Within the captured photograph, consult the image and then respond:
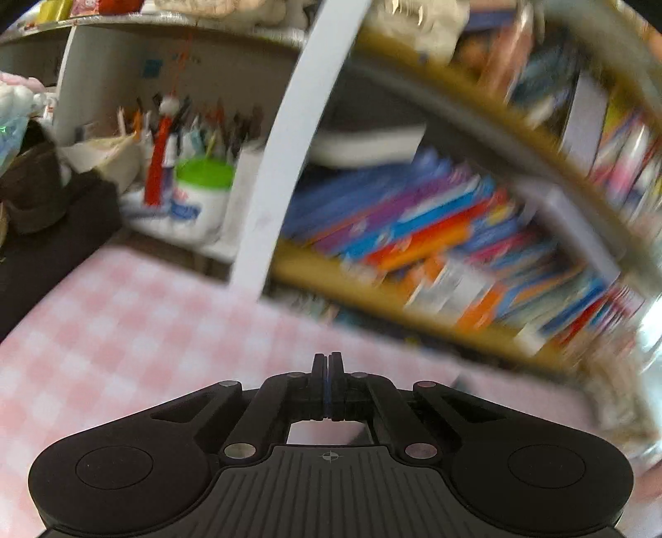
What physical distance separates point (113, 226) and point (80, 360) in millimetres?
229

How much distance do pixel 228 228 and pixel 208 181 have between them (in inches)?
2.95

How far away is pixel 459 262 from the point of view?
0.397 m

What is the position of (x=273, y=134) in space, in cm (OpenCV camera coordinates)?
(-5.8, -15.1, 27.8)

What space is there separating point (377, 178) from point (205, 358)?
302 millimetres

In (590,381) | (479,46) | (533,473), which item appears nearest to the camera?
(533,473)

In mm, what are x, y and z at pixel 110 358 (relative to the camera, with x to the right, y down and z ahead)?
(-196, 64, 218)

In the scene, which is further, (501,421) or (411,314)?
(411,314)

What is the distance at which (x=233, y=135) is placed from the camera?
461 millimetres

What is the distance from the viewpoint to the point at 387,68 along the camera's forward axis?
328 mm

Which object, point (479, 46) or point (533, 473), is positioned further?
point (479, 46)

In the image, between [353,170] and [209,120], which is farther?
[209,120]

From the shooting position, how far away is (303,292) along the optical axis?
41.0cm

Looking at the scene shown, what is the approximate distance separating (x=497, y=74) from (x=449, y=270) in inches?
10.44

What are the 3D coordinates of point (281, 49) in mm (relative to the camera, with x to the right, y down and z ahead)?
(-71, -331, 335)

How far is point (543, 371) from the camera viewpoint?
48.8cm

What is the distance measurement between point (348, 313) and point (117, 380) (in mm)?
291

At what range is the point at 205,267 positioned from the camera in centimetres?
40.9

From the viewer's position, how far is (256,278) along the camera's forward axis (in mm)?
369

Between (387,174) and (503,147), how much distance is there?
19.9cm

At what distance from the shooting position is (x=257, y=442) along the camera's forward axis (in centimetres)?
6.2

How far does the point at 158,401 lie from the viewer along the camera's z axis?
0.211 metres

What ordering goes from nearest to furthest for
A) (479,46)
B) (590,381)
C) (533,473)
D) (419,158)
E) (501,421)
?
(533,473) < (501,421) < (479,46) < (419,158) < (590,381)
